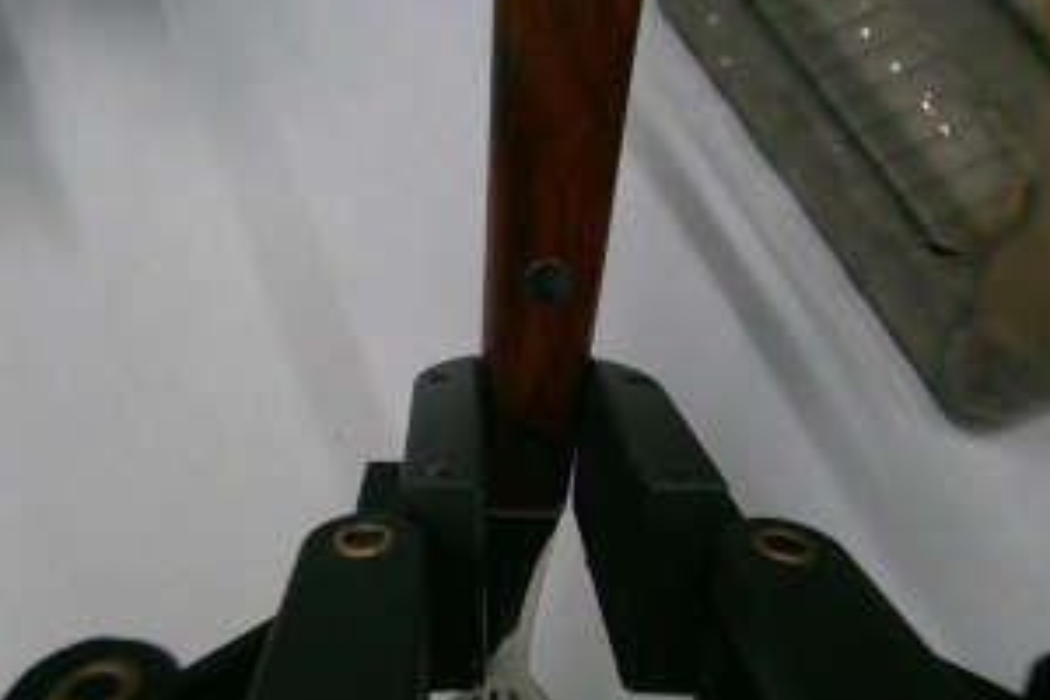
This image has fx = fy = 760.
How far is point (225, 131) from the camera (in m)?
0.212
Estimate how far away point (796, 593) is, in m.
0.060
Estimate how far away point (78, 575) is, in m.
0.177
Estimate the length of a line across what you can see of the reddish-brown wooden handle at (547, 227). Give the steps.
Physical size ≈ 1.3 cm
Opposite edges: (487, 224), (606, 231)
Apparent size = √((606 - 487)² + (231 - 224)²) = 119 px
